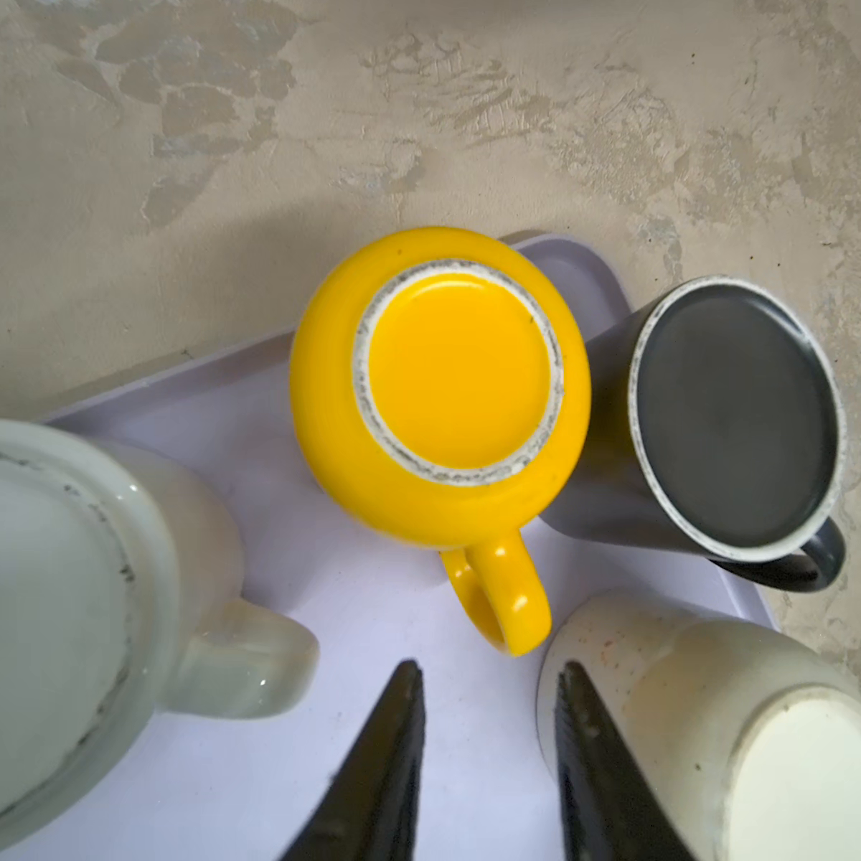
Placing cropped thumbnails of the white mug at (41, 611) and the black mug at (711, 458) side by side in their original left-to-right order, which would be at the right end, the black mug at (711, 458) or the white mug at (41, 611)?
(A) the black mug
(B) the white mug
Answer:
(A) the black mug
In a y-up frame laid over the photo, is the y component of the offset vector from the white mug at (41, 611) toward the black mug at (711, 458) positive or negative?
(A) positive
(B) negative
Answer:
(A) positive
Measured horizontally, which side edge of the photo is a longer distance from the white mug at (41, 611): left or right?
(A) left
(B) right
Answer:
(B) right
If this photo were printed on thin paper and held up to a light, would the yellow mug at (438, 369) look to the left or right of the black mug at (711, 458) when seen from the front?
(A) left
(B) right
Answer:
(A) left
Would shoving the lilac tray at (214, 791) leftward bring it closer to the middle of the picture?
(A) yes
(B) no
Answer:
(B) no
